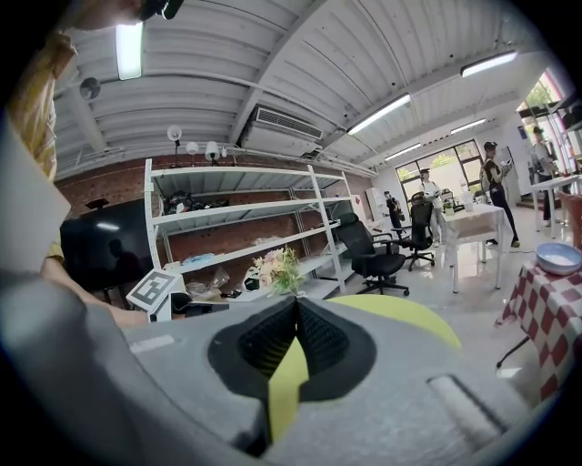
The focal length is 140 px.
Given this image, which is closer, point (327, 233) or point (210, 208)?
point (210, 208)

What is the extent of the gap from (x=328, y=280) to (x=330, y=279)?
4.7 centimetres

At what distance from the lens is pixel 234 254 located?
48.59 inches

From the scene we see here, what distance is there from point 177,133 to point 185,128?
3.057ft

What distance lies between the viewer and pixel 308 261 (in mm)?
2100

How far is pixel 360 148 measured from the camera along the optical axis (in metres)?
3.624

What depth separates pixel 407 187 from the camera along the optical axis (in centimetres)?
455.4

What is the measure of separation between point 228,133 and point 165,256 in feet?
7.277

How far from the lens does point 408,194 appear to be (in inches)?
180.63

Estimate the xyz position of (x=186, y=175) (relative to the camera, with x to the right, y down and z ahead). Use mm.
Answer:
(-1074, -572, 1150)

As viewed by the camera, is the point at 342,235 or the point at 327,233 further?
the point at 327,233

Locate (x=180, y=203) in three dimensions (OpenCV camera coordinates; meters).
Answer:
(-1.036, -0.258, 1.062)

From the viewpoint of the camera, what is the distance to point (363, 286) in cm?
204.3

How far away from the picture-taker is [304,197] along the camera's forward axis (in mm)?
2862

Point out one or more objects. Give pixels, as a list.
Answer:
- table (414, 321)

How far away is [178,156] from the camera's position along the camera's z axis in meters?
1.606

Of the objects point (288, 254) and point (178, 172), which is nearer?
point (288, 254)

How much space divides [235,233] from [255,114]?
175.4cm
